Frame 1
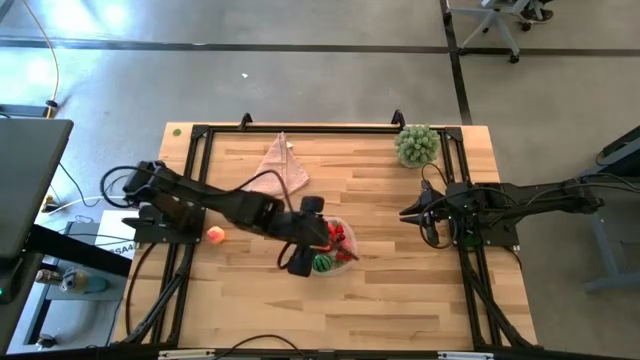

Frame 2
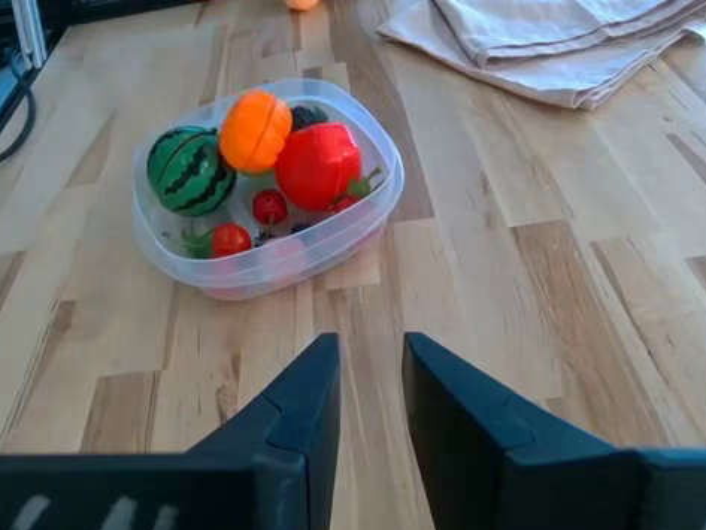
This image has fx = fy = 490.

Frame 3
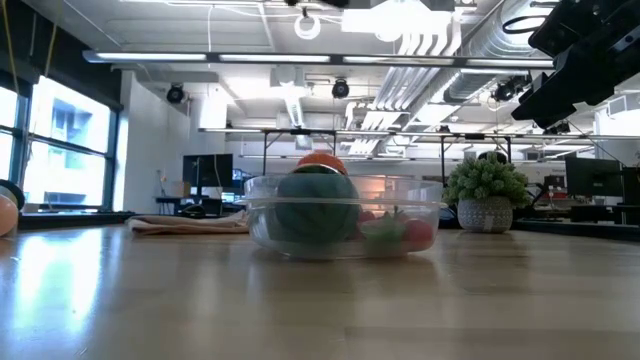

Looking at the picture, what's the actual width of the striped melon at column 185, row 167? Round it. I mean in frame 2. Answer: 5 cm
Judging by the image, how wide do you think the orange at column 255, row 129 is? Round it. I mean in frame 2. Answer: 4 cm
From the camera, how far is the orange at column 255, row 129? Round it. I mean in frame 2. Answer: 29 cm
